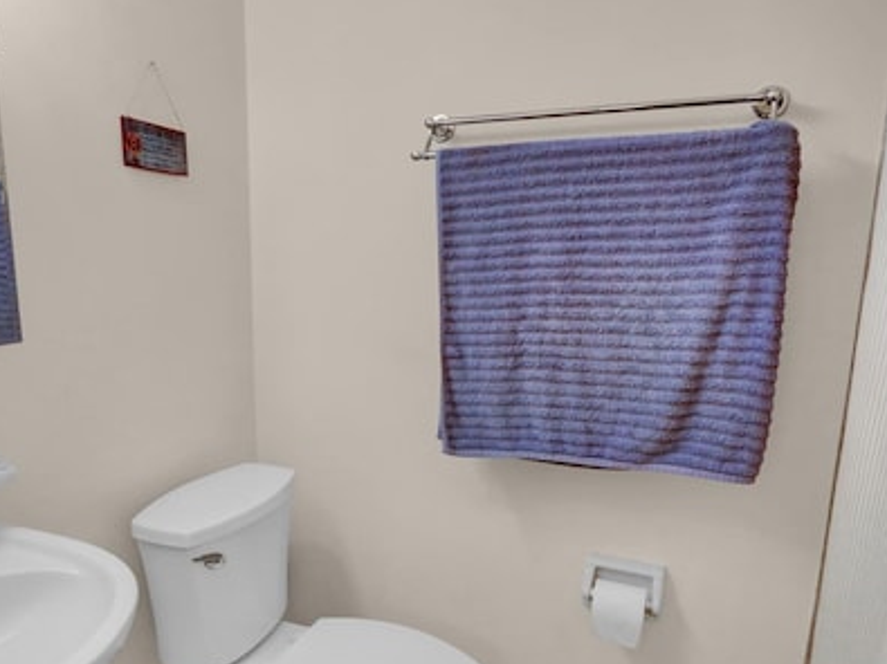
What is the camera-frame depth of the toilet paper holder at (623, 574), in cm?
145.1
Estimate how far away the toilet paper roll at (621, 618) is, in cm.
139.2
